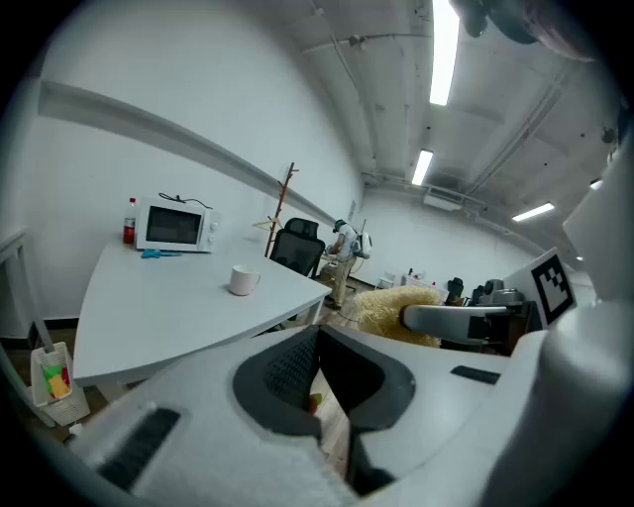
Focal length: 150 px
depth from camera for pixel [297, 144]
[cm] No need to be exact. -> 149 cm
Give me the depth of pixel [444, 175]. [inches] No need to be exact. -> 99 in
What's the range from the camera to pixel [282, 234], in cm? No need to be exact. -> 140 cm
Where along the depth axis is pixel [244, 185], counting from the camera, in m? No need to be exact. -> 1.27 m
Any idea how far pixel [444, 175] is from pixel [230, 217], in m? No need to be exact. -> 4.09 m
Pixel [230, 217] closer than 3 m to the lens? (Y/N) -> Y
